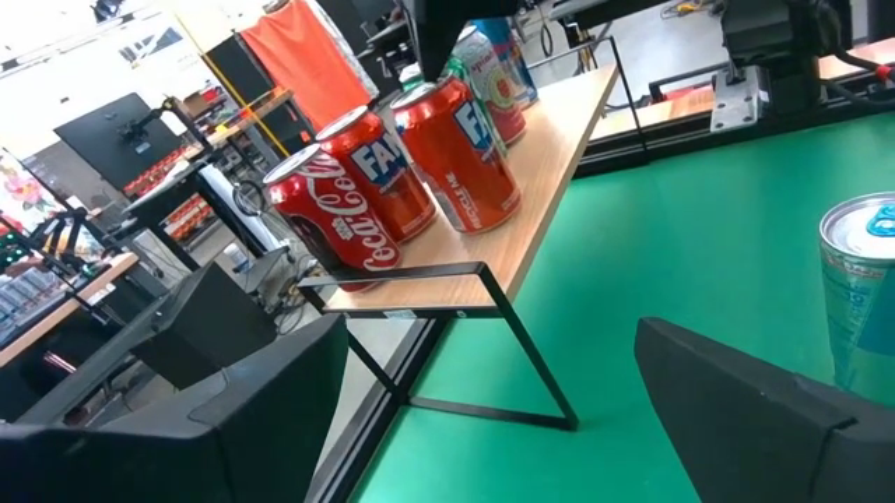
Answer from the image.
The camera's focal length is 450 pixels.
<question>You're looking through the wrist camera. How would you move to aim straight at the red cola can at (355, 140)?</question>
<answer>Left: 92 mm and up: 17 mm</answer>
<question>Project the fingertip-to-red cola can at (355, 140) vector onto the approach axis: how long is it?</question>
<answer>294 mm</answer>
<question>Estimate the distance from the fingertips to the Sprite can at (859, 222).</question>
<answer>232 mm</answer>
